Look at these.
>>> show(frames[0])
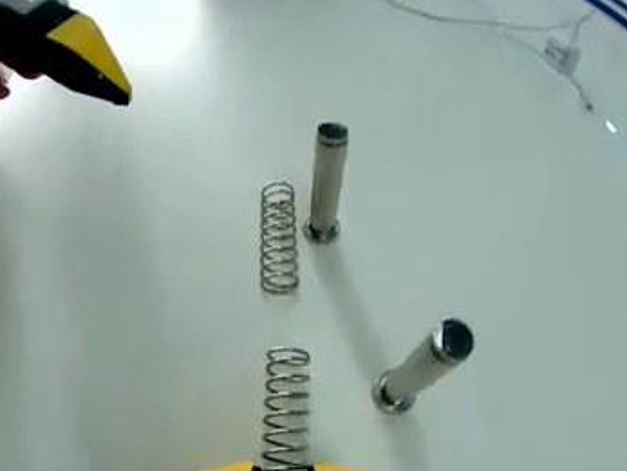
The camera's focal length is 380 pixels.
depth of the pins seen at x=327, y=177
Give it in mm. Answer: around 143 mm
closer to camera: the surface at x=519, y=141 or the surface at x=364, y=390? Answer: the surface at x=364, y=390
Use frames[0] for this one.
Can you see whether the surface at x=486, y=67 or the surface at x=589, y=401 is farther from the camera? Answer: the surface at x=486, y=67
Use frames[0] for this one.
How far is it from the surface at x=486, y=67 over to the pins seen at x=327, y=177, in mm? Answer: around 274 mm
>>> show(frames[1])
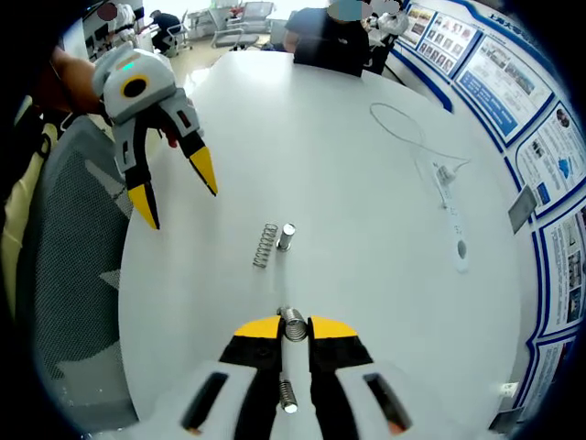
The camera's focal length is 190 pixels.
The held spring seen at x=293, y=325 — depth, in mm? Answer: around 113 mm
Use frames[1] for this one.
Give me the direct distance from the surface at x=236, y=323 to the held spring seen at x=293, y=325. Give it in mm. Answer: around 110 mm
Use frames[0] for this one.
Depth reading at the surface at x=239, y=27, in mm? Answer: around 318 mm
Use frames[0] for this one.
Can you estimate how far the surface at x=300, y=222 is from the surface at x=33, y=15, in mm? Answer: around 155 mm
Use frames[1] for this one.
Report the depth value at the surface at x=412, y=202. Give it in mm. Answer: around 301 mm
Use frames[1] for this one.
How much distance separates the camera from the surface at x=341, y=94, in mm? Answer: around 393 mm
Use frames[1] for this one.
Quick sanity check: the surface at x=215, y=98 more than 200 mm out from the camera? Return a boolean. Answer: true
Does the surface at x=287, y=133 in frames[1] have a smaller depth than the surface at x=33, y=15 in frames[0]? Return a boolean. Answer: false
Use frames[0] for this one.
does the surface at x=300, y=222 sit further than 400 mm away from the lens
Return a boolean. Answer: false
